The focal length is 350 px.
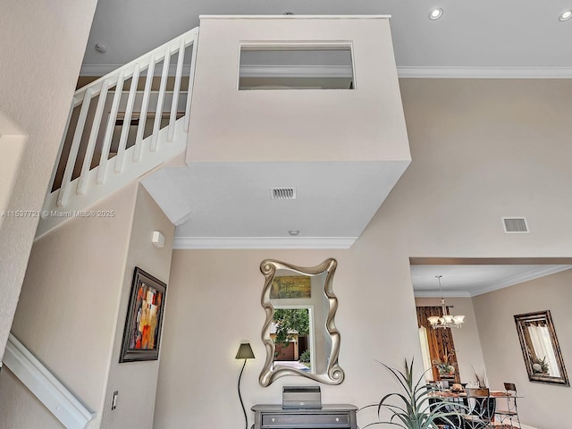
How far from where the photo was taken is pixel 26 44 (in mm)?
1601

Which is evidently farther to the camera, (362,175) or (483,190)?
(483,190)

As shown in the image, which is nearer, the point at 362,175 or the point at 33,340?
the point at 33,340

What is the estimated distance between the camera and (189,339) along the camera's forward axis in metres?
3.79

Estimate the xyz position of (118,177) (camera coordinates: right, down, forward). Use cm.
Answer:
(-124, -27, 257)

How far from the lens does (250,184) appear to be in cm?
285

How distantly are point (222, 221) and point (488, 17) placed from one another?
147 inches

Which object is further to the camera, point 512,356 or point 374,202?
point 512,356

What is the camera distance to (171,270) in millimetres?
4035

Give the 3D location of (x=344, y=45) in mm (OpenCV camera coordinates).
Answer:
(503, -1456, 2996)

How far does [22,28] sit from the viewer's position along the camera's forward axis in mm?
1584

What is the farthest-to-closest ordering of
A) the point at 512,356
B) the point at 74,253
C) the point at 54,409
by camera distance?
the point at 512,356
the point at 74,253
the point at 54,409

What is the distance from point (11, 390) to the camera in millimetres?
2004

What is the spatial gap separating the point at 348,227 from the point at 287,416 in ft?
6.41

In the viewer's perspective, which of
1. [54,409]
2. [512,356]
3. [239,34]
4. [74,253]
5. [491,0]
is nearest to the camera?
[54,409]

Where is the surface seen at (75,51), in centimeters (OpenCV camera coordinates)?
(-120, -93, 199)

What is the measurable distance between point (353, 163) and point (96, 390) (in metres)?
2.23

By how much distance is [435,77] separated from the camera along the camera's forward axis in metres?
4.68

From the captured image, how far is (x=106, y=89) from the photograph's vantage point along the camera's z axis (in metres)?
2.73

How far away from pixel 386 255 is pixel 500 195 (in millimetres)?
1609

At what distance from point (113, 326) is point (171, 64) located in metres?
3.34

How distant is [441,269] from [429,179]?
290 cm

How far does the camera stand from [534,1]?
378 cm
